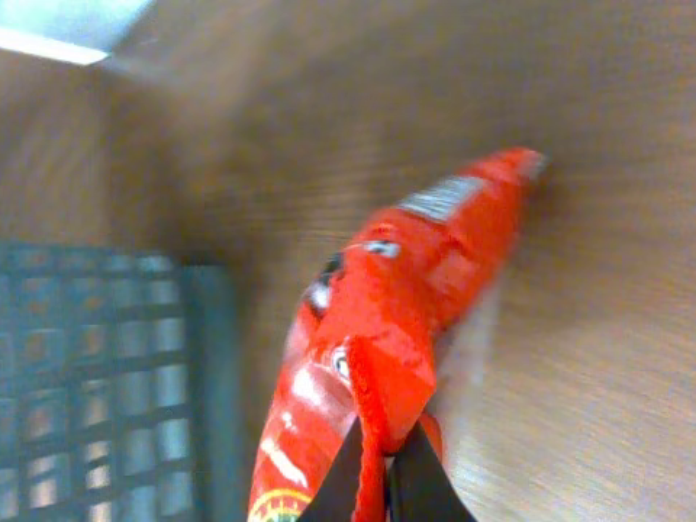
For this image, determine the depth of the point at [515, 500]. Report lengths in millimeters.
182 mm
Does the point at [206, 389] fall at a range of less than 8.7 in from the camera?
no
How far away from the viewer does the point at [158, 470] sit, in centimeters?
29.3 cm
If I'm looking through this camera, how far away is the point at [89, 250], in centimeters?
29.3 cm
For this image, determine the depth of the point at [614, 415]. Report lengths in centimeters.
15.0 cm
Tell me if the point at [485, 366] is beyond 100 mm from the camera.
yes
